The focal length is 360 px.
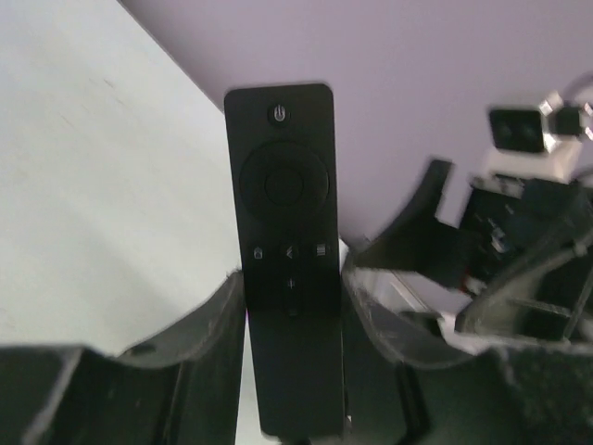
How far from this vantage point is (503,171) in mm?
296

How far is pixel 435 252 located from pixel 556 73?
454mm

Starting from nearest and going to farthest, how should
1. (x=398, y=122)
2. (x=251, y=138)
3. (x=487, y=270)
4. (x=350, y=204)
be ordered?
(x=251, y=138) < (x=487, y=270) < (x=398, y=122) < (x=350, y=204)

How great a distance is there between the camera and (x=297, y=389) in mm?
154

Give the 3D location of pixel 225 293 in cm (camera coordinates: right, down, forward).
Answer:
(-2.5, 2.2, 12.0)

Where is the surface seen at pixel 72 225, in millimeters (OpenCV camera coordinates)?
(-233, 0, 368)

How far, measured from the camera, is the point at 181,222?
47.4 centimetres

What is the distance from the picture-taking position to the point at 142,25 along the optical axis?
0.652 metres

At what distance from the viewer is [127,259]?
392mm

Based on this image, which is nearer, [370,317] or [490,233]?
[370,317]

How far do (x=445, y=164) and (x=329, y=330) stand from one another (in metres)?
0.215

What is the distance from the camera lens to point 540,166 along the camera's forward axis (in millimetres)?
277

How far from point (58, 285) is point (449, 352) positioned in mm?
361

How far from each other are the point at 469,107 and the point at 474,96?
0.018 meters

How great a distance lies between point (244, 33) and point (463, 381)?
720 mm

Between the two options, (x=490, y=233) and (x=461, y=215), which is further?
(x=461, y=215)

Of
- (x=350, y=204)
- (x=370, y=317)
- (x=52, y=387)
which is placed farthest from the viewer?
(x=350, y=204)

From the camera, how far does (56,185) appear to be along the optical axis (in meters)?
0.379

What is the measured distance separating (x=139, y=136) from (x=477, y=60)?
0.531 m

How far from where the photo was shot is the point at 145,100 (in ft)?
1.799

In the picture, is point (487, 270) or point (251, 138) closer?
point (251, 138)

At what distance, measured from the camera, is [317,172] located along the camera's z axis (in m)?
0.128

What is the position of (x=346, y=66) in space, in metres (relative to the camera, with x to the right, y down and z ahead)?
(0.083, -0.278, 0.631)
